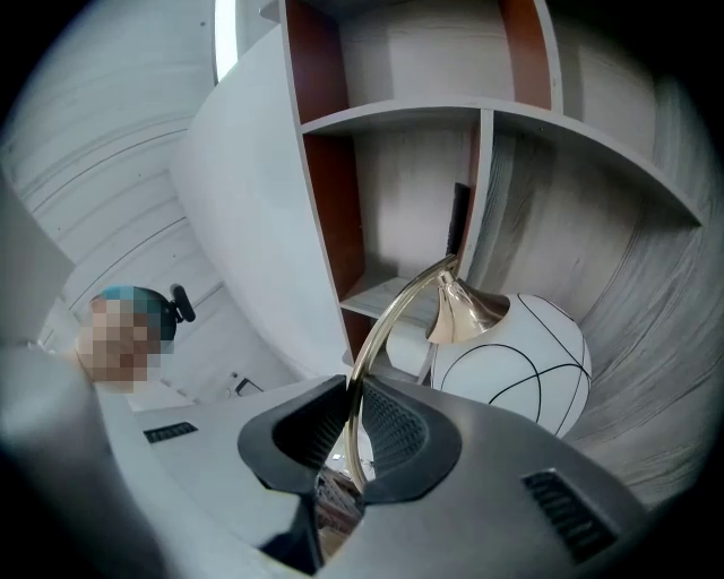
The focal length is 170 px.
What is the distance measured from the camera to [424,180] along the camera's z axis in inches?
10.11

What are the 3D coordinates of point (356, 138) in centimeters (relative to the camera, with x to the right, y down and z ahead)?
(-0.8, -28.2, 25.9)

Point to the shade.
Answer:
(515, 363)

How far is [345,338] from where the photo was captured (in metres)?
0.448

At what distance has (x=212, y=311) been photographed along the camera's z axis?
4.627ft

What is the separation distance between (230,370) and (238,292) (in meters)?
1.154

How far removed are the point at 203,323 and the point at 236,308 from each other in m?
0.406

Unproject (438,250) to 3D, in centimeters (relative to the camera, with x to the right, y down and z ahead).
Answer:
(15.5, -7.8, 32.2)

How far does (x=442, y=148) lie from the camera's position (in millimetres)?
211

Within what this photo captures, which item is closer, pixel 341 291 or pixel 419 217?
pixel 419 217

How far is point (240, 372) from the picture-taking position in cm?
177.7

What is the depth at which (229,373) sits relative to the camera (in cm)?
163.2

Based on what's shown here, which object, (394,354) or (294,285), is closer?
(394,354)

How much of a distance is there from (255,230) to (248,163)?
255mm

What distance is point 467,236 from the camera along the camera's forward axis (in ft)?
0.547

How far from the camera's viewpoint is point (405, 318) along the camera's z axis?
308 mm

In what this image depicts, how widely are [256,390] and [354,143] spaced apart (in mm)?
2339
